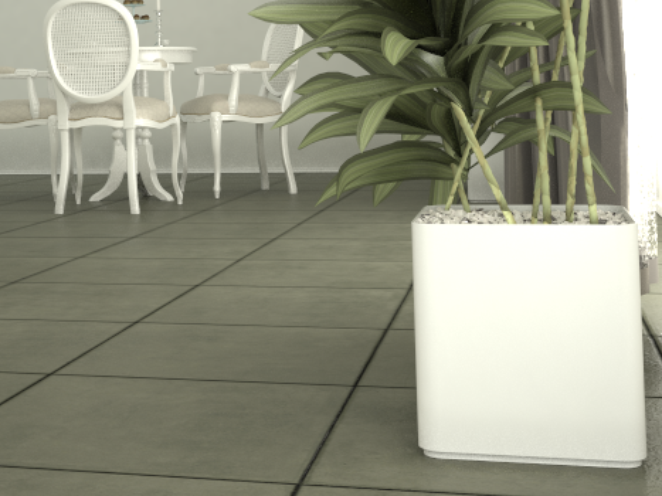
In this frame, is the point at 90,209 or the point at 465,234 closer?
the point at 465,234

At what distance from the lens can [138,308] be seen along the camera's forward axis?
3349mm

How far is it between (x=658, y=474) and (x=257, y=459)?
58 cm

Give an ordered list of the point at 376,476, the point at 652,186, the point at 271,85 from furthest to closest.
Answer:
1. the point at 271,85
2. the point at 652,186
3. the point at 376,476

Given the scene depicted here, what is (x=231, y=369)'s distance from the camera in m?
2.62

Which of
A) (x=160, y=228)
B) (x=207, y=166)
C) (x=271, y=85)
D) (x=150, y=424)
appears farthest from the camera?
(x=207, y=166)

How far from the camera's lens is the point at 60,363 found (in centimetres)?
266

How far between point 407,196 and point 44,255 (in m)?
2.80

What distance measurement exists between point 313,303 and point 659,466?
1.53 meters

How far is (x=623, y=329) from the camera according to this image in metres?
1.93

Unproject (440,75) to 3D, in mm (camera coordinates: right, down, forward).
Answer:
(165, -258, 1902)

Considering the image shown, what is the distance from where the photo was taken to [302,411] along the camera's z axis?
7.47 ft

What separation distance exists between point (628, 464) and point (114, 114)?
174 inches

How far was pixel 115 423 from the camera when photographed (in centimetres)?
219

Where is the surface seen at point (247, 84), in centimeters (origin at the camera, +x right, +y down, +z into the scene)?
(-60, -118, 908)

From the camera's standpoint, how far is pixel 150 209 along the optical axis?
247 inches

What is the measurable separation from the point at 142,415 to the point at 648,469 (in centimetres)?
83

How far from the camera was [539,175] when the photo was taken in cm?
210

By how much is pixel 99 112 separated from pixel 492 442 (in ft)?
14.3

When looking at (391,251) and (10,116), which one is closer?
(391,251)

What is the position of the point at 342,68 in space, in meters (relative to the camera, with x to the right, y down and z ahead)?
(0.09, -1.27, 8.96)

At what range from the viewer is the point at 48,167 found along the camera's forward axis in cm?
938

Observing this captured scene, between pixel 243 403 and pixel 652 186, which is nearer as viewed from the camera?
pixel 243 403
